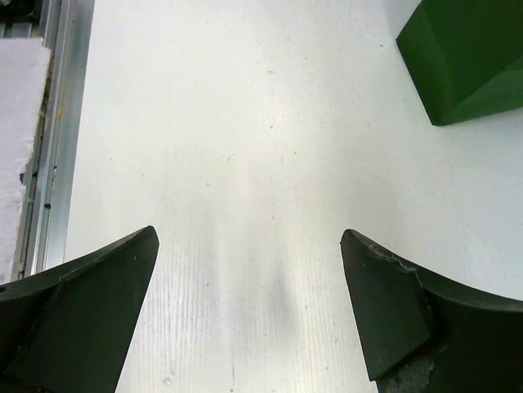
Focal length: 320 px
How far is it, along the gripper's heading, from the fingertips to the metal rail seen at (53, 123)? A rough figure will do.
around 20 cm
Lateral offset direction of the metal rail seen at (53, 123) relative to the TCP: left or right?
left
